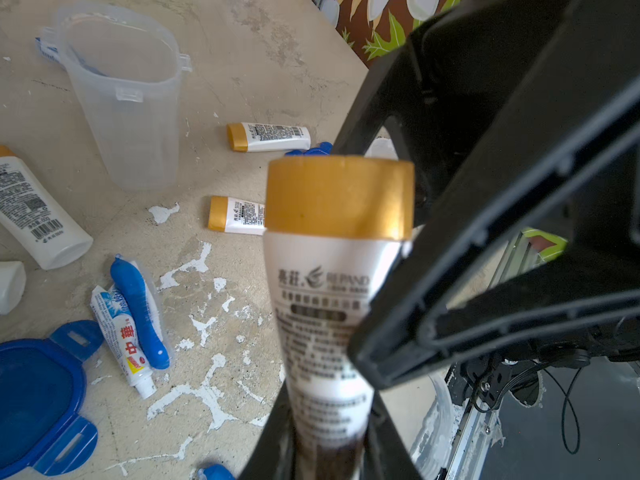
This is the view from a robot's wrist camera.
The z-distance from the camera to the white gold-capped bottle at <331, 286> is 61 mm.
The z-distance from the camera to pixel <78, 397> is 217 mm.
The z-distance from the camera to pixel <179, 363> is 258 mm.
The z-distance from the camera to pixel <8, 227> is 231 mm.
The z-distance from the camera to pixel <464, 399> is 374 mm.
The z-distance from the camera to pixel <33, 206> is 237 mm.
